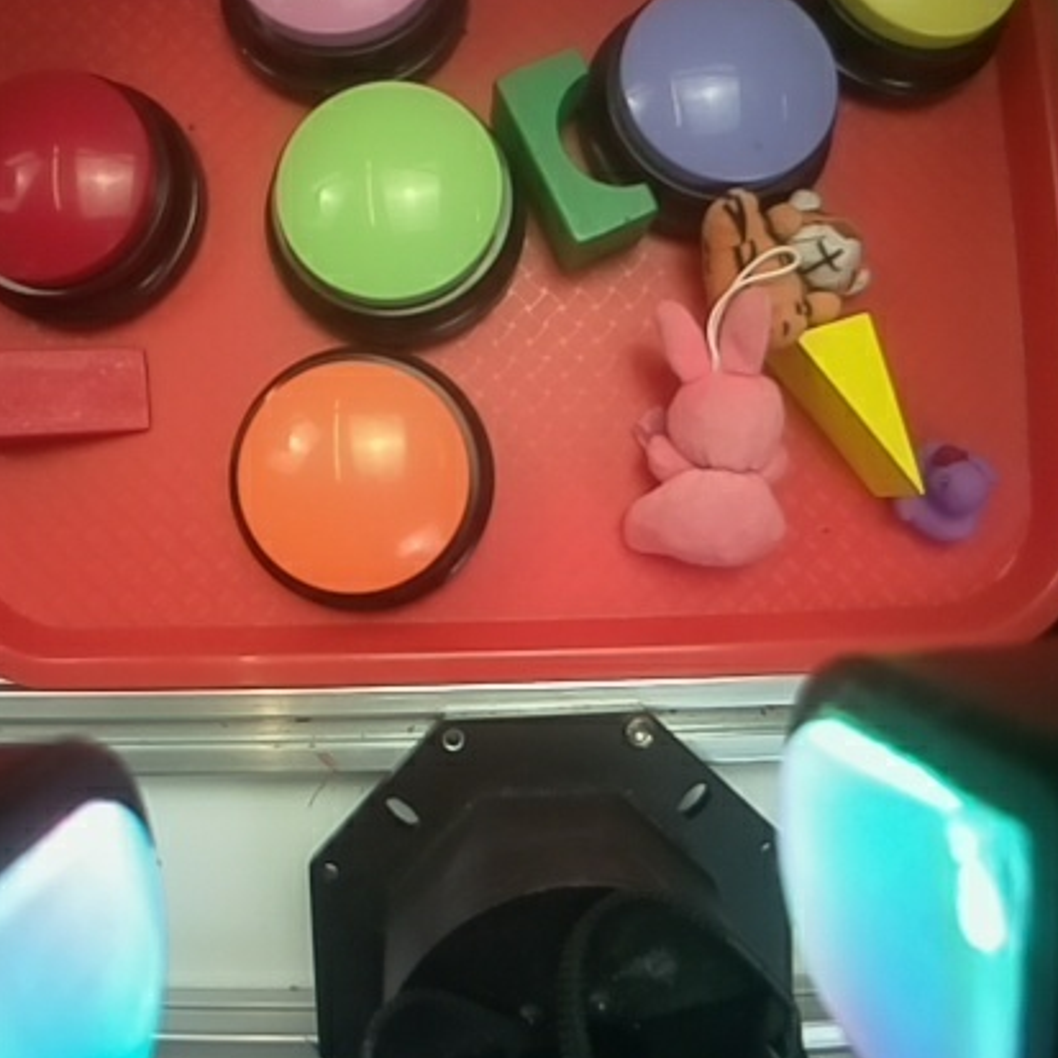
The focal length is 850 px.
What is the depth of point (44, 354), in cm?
28.2
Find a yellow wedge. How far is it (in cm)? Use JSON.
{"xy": [854, 400], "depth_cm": 26.3}
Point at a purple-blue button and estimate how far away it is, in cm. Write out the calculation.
Location: (723, 85)
Endpoints: (605, 87), (838, 87)
Apparent size = 838 − 605 = 233 px
Physical size ≈ 7.5 cm
Distance = focal length × physical size ÷ apparent size = 850 × 7.5 ÷ 233 = 27.4 cm
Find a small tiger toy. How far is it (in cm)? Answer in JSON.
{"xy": [787, 254], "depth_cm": 26.3}
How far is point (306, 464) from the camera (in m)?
0.257
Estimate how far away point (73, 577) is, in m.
0.288
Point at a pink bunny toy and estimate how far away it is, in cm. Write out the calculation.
Location: (708, 447)
Endpoints: (704, 331), (704, 564)
Apparent size = 564 − 331 = 233 px
Physical size ≈ 7.3 cm
Distance = focal length × physical size ÷ apparent size = 850 × 7.3 ÷ 233 = 26.6 cm
